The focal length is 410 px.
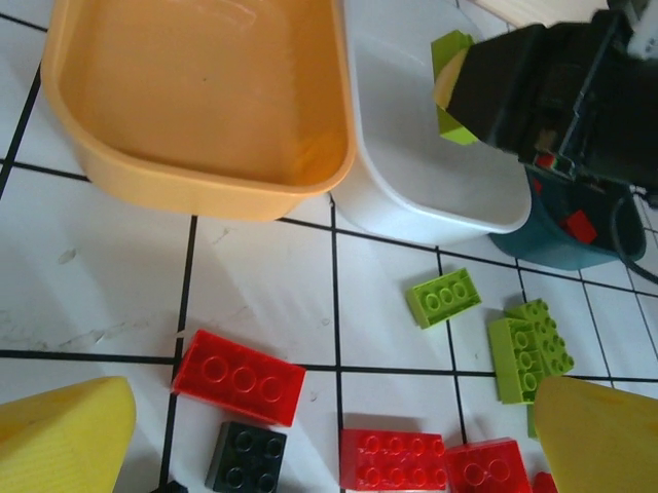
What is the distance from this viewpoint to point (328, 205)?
308mm

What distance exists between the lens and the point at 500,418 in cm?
30.8

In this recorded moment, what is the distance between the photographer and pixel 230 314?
24.4cm

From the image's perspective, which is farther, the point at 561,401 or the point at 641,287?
the point at 641,287

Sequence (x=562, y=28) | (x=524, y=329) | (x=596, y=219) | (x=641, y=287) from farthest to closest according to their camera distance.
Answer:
1. (x=641, y=287)
2. (x=596, y=219)
3. (x=524, y=329)
4. (x=562, y=28)

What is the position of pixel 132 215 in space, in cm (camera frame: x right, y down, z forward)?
(-11.5, -2.0, 23.8)

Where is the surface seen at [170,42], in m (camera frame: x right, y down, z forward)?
(-0.114, -0.149, 0.292)

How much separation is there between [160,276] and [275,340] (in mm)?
77

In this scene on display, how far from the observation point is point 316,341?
0.861 ft

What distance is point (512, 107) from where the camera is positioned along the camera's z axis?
0.204 m

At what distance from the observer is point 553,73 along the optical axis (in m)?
0.180

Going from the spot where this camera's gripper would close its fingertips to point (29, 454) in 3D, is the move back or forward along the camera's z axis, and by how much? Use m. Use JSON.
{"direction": "back", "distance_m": 0.030}

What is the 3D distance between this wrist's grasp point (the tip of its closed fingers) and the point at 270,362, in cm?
13.5

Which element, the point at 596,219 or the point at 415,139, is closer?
the point at 415,139

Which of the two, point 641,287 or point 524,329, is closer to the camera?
point 524,329

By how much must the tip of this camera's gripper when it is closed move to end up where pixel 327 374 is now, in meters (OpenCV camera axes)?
(-0.001, 0.045, 0.164)

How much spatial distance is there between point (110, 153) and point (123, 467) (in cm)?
14.7

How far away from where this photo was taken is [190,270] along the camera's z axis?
0.794ft

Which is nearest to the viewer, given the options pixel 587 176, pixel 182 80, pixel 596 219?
pixel 587 176

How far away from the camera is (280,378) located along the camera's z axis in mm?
221

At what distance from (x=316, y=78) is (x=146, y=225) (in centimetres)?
16.2

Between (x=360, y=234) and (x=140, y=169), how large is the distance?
172mm

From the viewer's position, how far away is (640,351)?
43.0 cm

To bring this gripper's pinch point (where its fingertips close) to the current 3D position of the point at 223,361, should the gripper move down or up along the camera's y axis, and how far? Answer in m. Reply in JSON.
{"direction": "down", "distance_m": 0.024}

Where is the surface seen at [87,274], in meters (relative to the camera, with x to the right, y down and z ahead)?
(-0.128, 0.014, 0.216)

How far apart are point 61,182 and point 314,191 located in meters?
0.143

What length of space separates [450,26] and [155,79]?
11.21 inches
